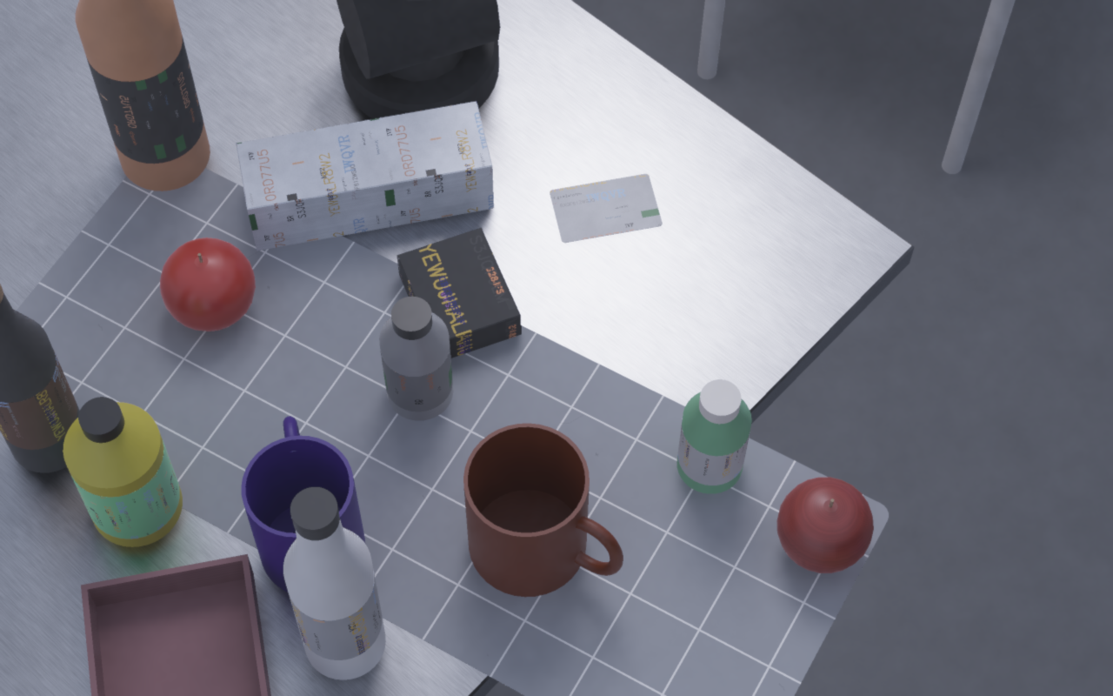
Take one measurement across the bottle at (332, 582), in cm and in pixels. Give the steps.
Real size ≈ 5.8 cm
Edges: (289, 593), (373, 572)
Size in pixels = sqrt((373 - 289)^2 + (593 - 572)^2) = 87 px
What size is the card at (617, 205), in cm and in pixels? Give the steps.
Real size ≈ 8.5 cm
Edges: (556, 216), (655, 199)
Size in pixels = sqrt((655 - 556)^2 + (216 - 199)^2) = 100 px
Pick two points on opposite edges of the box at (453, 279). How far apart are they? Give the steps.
Real size ≈ 9.4 cm
Edges: (437, 242), (482, 347)
Size in pixels = sqrt((482 - 437)^2 + (347 - 242)^2) = 114 px
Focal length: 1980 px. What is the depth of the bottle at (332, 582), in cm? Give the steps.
Distance = focal length * real size / size in pixels = 1980 * 5.8 / 87 = 132.0 cm
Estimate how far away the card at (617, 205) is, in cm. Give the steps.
Distance = focal length * real size / size in pixels = 1980 * 8.5 / 100 = 168.3 cm
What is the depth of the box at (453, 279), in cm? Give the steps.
Distance = focal length * real size / size in pixels = 1980 * 9.4 / 114 = 163.3 cm
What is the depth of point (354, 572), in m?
1.32
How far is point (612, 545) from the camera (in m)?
1.41
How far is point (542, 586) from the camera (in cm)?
146.8
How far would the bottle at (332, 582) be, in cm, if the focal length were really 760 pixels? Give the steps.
Distance = focal length * real size / size in pixels = 760 * 5.8 / 87 = 50.7 cm
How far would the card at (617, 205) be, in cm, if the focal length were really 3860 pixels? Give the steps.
Distance = focal length * real size / size in pixels = 3860 * 8.5 / 100 = 328.1 cm
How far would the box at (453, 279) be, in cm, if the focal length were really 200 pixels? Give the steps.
Distance = focal length * real size / size in pixels = 200 * 9.4 / 114 = 16.5 cm
